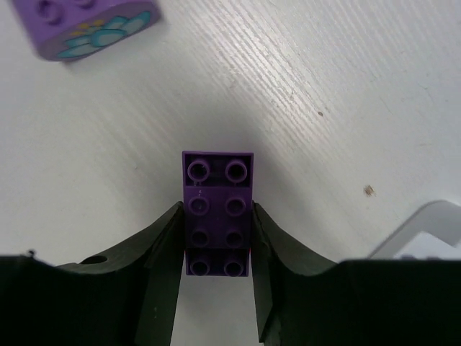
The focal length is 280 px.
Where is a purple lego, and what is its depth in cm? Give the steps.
Pixel: (218, 178)
Opposite edges: (215, 274), (218, 152)
Size in the image = sqrt((218 - 215)^2 + (274 - 152)^2) = 122 px
Actual size: about 6.1 cm
Depth = focal length * actual size / size in the image = 280 * 6.1 / 122 = 14.0 cm
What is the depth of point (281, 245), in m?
0.089
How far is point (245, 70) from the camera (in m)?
0.156
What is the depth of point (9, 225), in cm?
18.3
